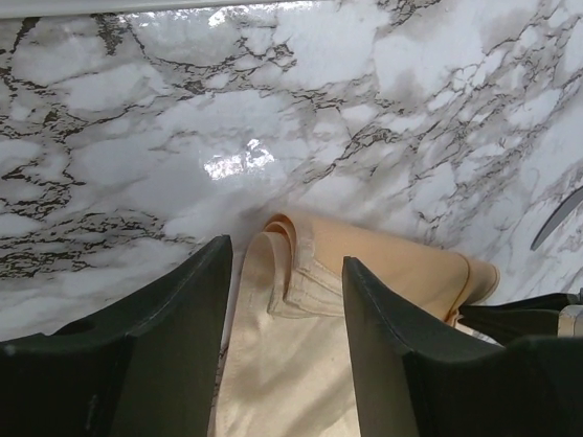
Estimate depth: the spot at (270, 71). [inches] roughly 6.8 inches
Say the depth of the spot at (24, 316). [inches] roughly 5.9 inches
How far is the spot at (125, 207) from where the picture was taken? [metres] roughly 0.157 metres
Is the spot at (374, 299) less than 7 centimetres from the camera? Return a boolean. false
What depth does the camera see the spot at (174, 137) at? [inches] roughly 6.2 inches
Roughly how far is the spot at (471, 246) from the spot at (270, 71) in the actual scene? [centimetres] roughly 23.3 centimetres
